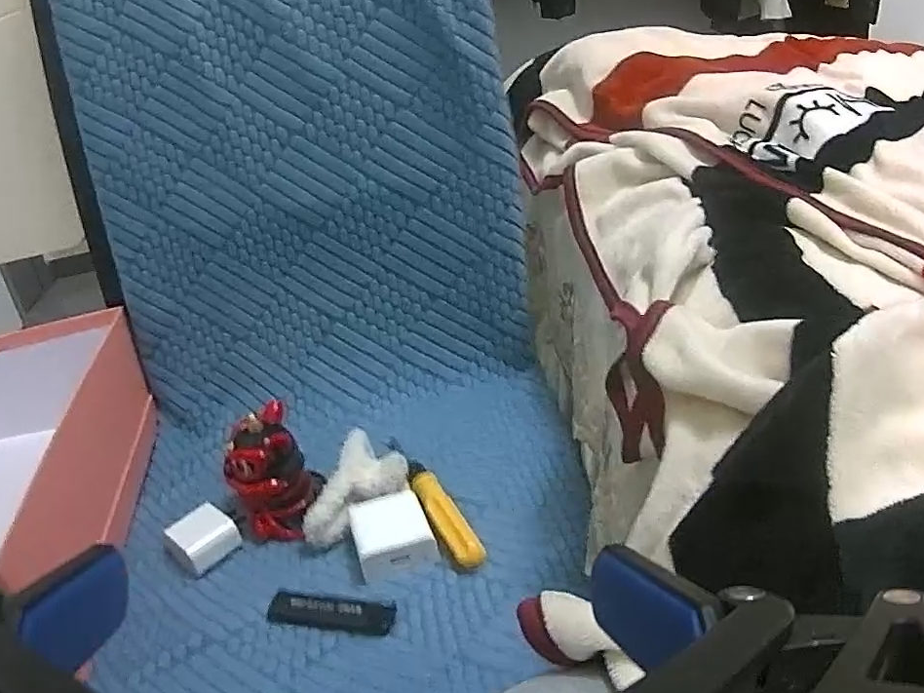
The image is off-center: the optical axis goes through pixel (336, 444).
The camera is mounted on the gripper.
how far is the white cube charger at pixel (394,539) from the camera along each axis (x right, y down, z forward)? give three numbers in inches.
Answer:
(0.9, 4.2, 18.3)
Can you work out the 3D position of the red figurine relative to the camera? Please use x right, y down, z forward and give the numbers in inches.
Answer:
(-2.5, 2.4, 19.4)
position of the fluffy white toy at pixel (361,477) wrt camera, x right, y down, z forward, units inches?
Answer:
(0.1, 2.8, 20.1)
